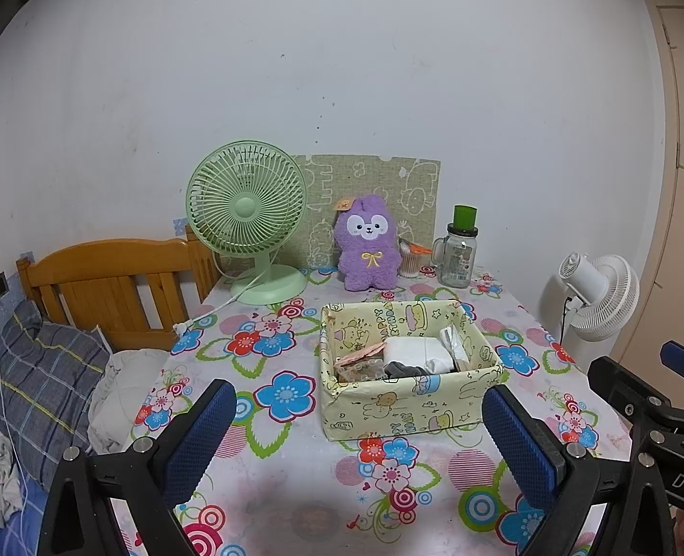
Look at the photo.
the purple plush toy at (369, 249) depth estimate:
62.4 cm
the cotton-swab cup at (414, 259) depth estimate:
68.4 cm
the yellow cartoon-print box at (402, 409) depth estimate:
27.8 cm
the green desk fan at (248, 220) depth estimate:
47.8 cm
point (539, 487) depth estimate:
5.4 cm
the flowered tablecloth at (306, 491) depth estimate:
24.3 cm
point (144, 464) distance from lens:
5.4 cm
